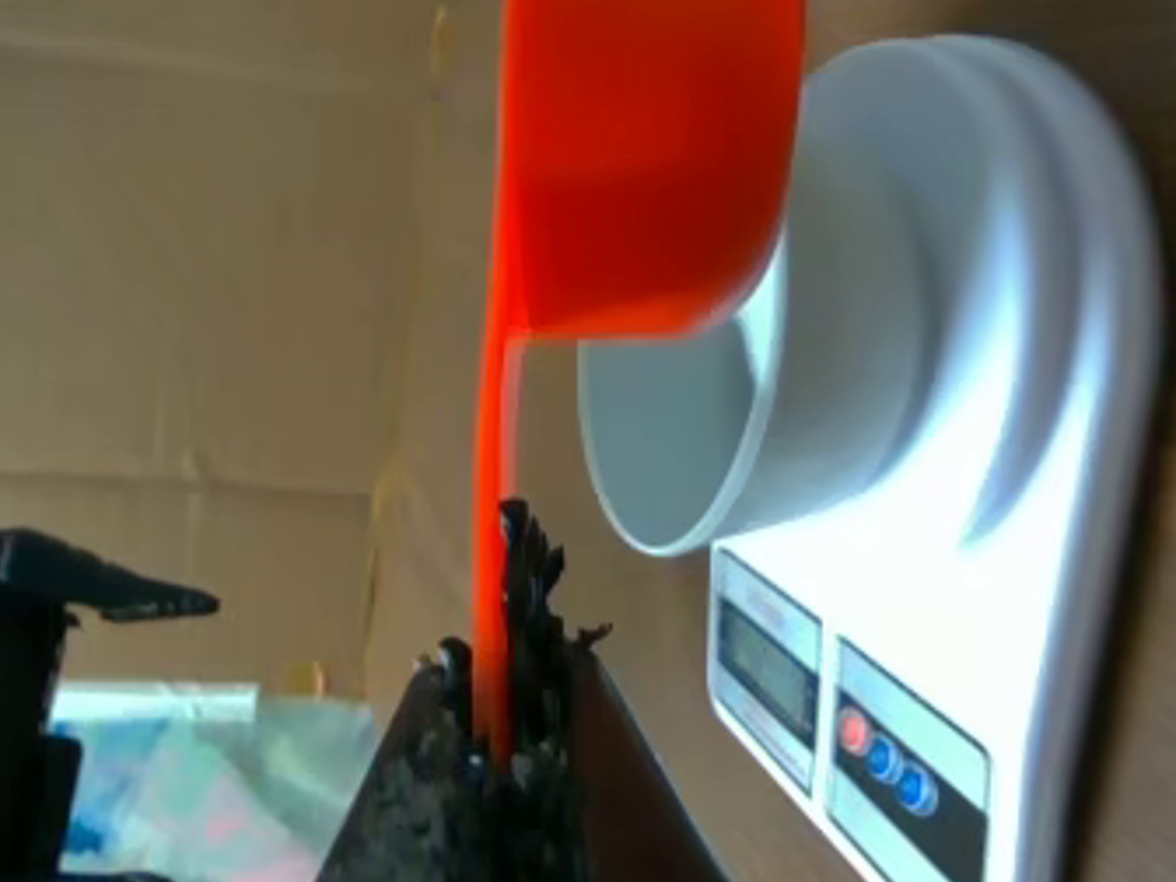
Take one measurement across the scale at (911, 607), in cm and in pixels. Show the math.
Real size ≈ 21.5 cm
Opposite edges: (859, 869), (1014, 47)
Size in pixels = √((1014 − 859)² + (869 − 47)²) = 836 px
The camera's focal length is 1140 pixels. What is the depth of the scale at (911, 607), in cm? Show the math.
Depth = focal length × real size ÷ size in pixels = 1140 × 21.5 ÷ 836 = 29.3 cm
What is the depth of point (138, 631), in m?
1.092
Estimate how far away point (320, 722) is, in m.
1.146
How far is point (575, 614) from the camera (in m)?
0.572
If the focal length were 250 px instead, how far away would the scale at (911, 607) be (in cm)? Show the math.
Depth = focal length × real size ÷ size in pixels = 250 × 21.5 ÷ 836 = 6.4 cm
